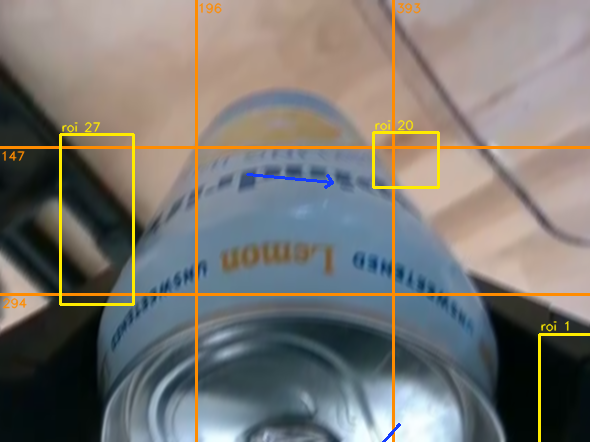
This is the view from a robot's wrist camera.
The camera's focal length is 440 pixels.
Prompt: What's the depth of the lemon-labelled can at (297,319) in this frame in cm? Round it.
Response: 5

